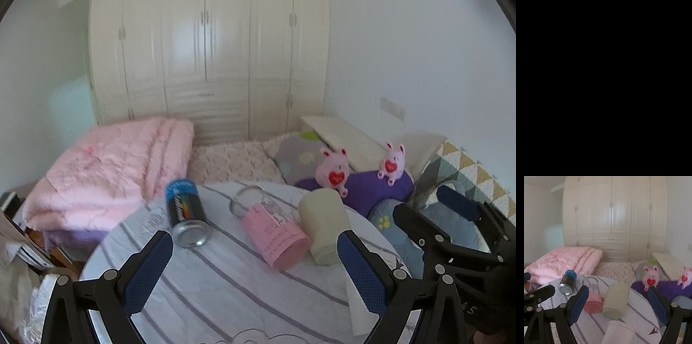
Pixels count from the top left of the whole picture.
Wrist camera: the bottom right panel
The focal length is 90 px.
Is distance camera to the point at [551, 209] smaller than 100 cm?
No
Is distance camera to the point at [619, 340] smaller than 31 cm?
Yes
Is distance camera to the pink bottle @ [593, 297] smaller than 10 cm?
No
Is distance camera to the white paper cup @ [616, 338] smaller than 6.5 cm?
No
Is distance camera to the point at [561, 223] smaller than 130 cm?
No
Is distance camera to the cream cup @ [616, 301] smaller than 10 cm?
No
